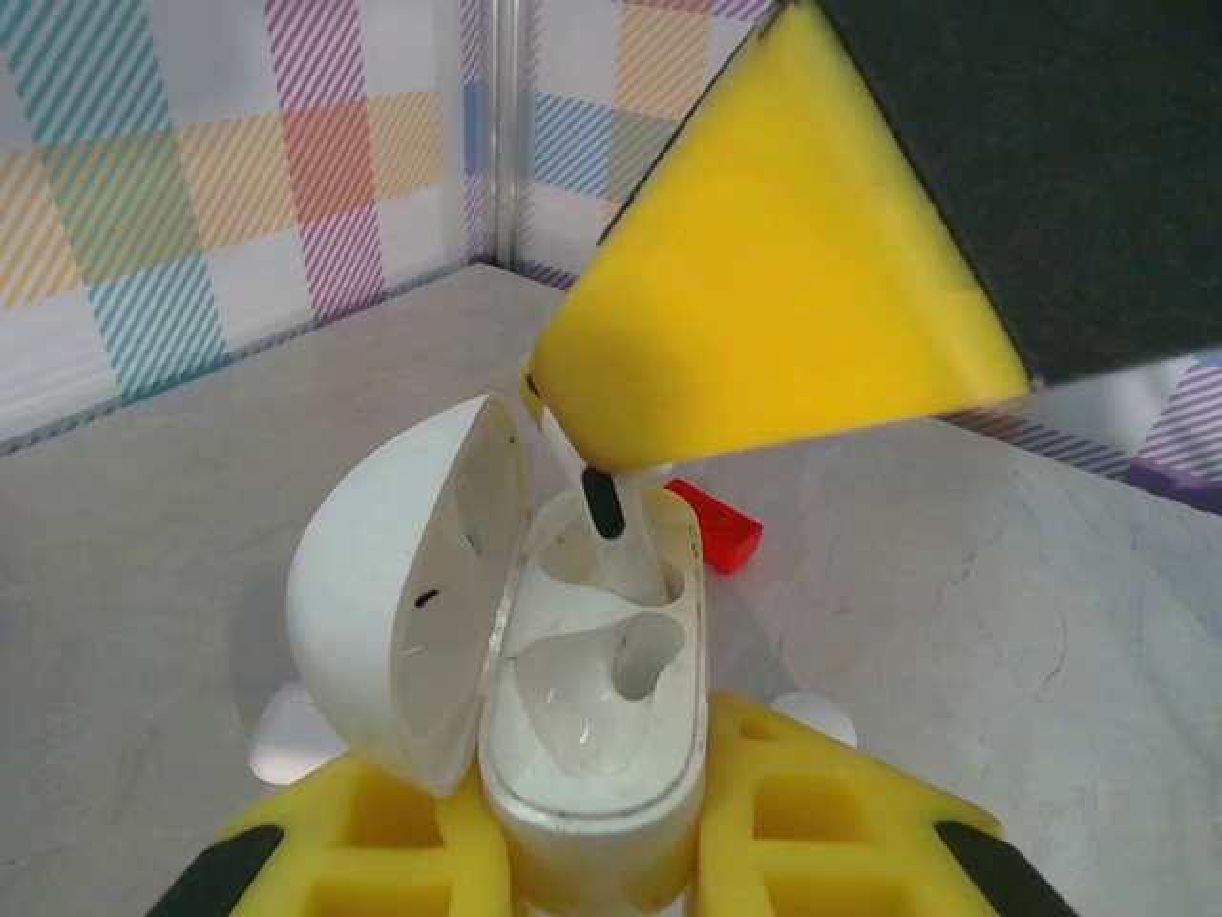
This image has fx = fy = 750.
**Suppose the lid and a cup placed at the exact middle of the image trade positions. Which way does the lid travel, right or left?**
right

**If one sentence says the lid is not left of centre and another says the lid is not right of centre, which sentence is wrong, the second or the first?**
the first

